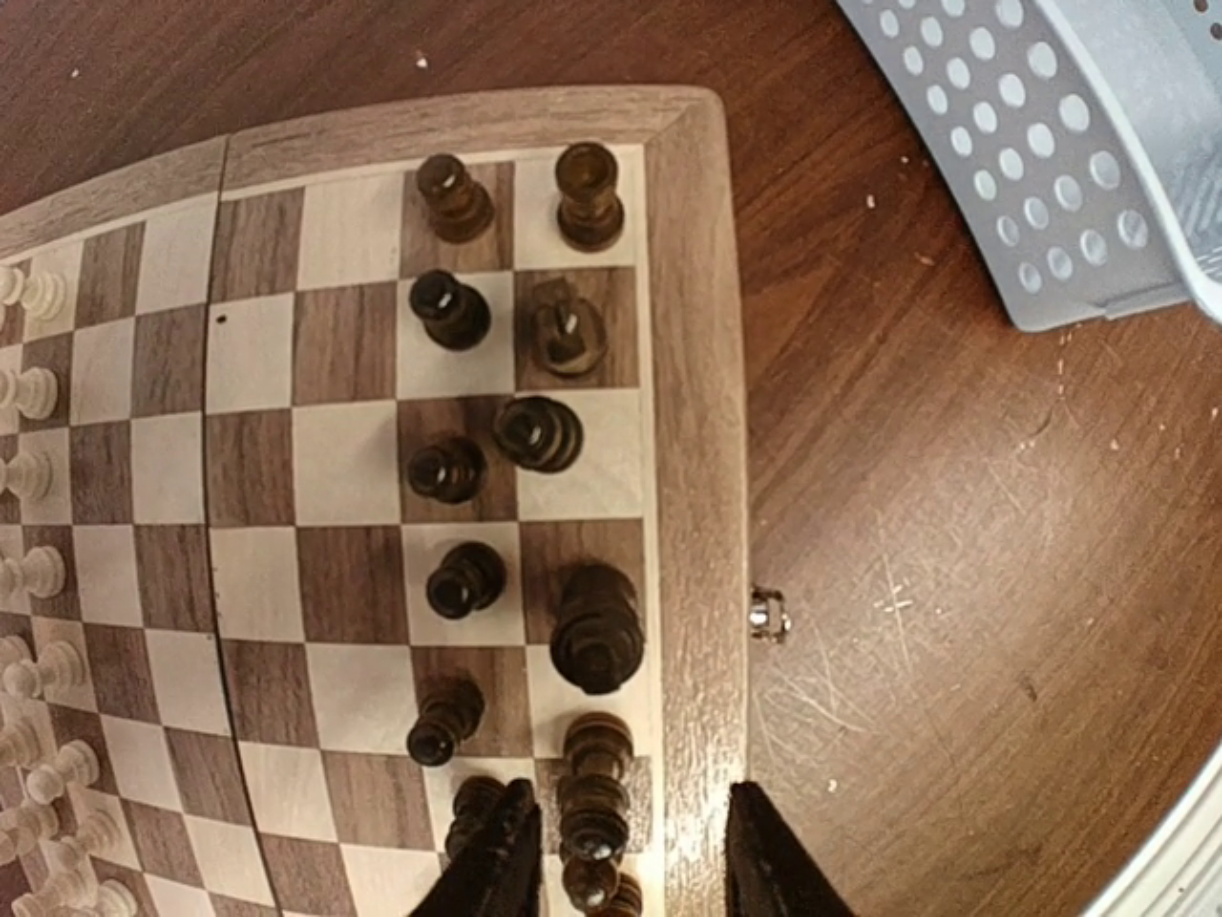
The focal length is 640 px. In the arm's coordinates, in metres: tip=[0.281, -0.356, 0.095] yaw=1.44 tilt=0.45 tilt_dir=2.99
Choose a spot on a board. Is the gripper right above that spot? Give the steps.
Board: at (256, 390)
Going straight down, the gripper lands at: (631, 699)
Error right in the image ≈ -0.099 m
Error up in the image ≈ 0.077 m
Image right, in the arm's axes = (cos(yaw), sin(yaw)) = (cos(1.44), sin(1.44)) = (0.130, 0.991)
Image up, in the arm's axes = (-sin(yaw), cos(yaw)) = (-0.991, 0.130)
Move = error right × image right + error up × image up = -0.099 × (0.130, 0.991) + 0.077 × (-0.991, 0.130) = (-0.089, -0.088) m
New position = tip + move = (0.281, -0.356) + (-0.089, -0.088) = (0.192, -0.444) m
Distance to move = √((-0.089)² + (-0.088)²) = 0.125 m
Lined up (within 0.02 m)? 0.125 ≥ 0.02, so no
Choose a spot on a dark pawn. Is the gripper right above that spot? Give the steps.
Dark pawn: at (468, 581)
Going straight down, the gripper lands at: (631, 699)
Error right in the image ≈ -0.033 m
Error up in the image ≈ 0.032 m
Image right, in the arm's axes = (cos(yaw), sin(yaw)) = (cos(1.44), sin(1.44)) = (0.130, 0.991)
Image up, in the arm's axes = (-sin(yaw), cos(yaw)) = (-0.991, 0.130)
Move = error right × image right + error up × image up = -0.033 × (0.130, 0.991) + 0.032 × (-0.991, 0.130) = (-0.036, -0.029) m
New position = tip + move = (0.281, -0.356) + (-0.036, -0.029) = (0.245, -0.385) m
Distance to move = √((-0.036)² + (-0.029)²) = 0.046 m
Lined up (within 0.02 m)? 0.046 ≥ 0.02, so no
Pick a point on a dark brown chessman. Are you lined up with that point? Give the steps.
Dark brown chessman: at (455, 199)
Going straight down, the gripper lands at: (631, 699)
Error right in the image ≈ -0.039 m
Error up in the image ≈ 0.115 m
Image right, in the arm's axes = (cos(yaw), sin(yaw)) = (cos(1.44), sin(1.44)) = (0.130, 0.991)
Image up, in the arm's axes = (-sin(yaw), cos(yaw)) = (-0.991, 0.130)
Move = error right × image right + error up × image up = -0.039 × (0.130, 0.991) + 0.115 × (-0.991, 0.130) = (-0.119, -0.024) m
New position = tip + move = (0.281, -0.356) + (-0.119, -0.024) = (0.162, -0.380) m
Distance to move = √((-0.119)² + (-0.024)²) = 0.121 m
Lined up (within 0.02 m)? 0.121 ≥ 0.02, so no
